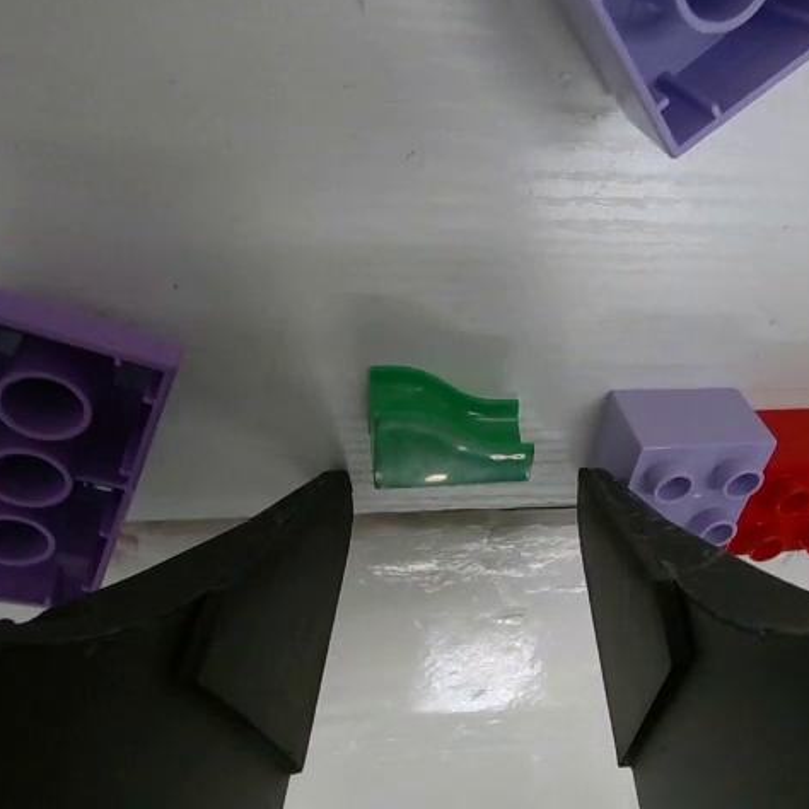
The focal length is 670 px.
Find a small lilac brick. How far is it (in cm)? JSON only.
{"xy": [685, 459], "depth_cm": 13.9}
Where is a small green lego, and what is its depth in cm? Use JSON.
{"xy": [442, 430], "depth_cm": 13.2}
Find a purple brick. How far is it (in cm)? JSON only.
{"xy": [36, 442], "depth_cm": 10.3}
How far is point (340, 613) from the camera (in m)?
0.177
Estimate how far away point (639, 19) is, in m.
0.092
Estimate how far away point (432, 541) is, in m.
0.166
